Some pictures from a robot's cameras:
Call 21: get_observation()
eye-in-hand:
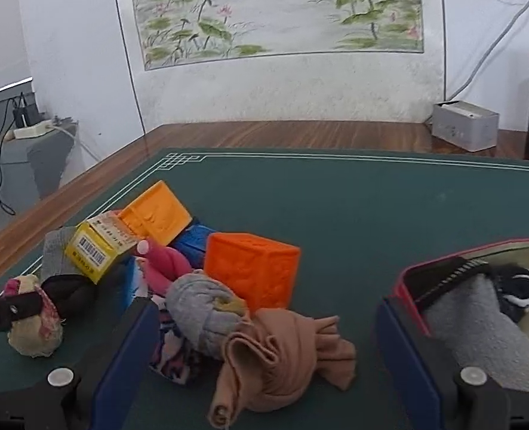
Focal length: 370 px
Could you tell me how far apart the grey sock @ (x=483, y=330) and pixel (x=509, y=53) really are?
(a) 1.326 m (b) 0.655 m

b

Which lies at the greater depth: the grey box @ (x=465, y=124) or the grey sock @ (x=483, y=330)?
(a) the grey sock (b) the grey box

b

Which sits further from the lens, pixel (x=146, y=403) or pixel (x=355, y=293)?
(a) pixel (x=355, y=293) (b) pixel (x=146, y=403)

a

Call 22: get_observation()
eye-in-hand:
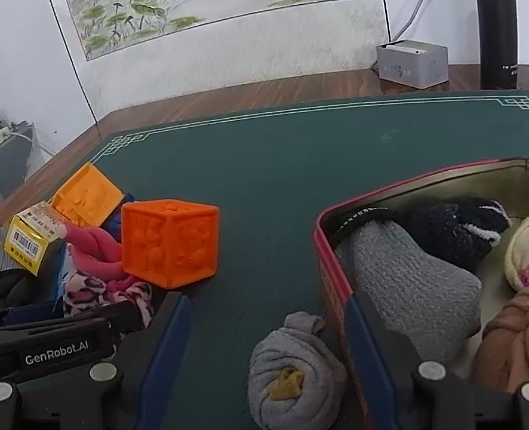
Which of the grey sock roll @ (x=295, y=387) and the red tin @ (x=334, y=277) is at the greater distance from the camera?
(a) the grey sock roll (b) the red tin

b

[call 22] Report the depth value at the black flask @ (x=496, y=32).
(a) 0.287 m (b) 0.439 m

b

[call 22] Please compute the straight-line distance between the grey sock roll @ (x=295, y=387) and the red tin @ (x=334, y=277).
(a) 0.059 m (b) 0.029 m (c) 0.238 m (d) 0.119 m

a

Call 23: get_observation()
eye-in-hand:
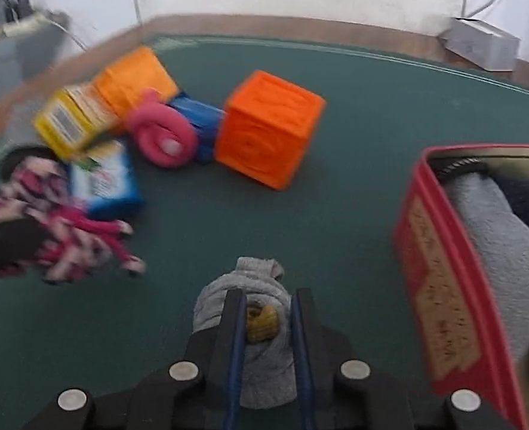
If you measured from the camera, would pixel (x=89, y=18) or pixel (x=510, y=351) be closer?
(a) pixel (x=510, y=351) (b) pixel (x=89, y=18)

a

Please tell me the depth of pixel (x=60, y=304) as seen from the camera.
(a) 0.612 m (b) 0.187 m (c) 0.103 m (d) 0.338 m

b

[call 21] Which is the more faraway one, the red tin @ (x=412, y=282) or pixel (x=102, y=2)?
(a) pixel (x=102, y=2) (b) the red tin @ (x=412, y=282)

a

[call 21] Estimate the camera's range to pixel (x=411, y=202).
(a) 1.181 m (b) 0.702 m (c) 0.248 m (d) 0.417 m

d

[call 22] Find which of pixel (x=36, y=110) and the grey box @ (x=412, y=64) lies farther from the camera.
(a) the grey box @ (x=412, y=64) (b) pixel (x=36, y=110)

b

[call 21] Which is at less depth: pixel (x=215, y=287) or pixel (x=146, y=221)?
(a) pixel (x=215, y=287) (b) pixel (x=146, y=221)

a

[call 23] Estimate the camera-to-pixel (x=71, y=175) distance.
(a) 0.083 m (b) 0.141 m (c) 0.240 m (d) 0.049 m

c

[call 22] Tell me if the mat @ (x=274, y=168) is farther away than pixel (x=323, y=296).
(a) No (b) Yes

b

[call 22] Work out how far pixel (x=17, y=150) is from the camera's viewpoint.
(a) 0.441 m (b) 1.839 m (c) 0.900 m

c

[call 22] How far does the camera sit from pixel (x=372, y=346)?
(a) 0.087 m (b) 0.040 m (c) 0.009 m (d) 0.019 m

a

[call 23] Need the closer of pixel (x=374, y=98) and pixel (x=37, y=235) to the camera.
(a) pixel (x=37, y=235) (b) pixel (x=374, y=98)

a

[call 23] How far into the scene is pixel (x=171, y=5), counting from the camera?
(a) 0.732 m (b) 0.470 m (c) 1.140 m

a

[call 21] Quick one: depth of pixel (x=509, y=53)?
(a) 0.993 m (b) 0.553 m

b

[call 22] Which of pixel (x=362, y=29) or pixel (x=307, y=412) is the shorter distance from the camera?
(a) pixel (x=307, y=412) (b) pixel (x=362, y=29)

a

